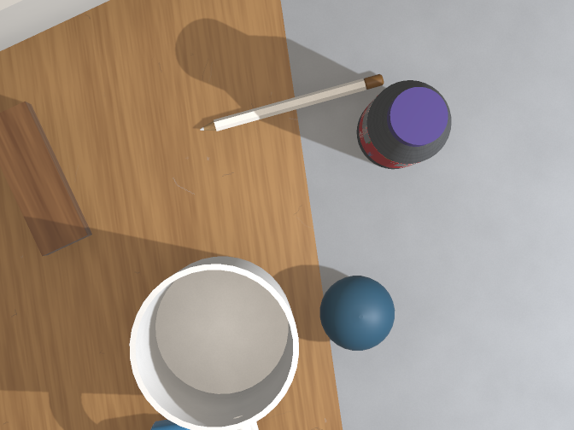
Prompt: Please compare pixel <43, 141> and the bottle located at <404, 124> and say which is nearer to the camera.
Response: The bottle located at <404, 124> sits closer.

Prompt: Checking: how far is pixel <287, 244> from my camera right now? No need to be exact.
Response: Maybe 610 mm.

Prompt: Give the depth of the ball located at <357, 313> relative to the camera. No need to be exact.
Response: Roughly 567 mm.

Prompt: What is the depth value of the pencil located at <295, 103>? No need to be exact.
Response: Approximately 604 mm.

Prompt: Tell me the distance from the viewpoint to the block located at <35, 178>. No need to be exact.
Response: Somewhere near 590 mm.

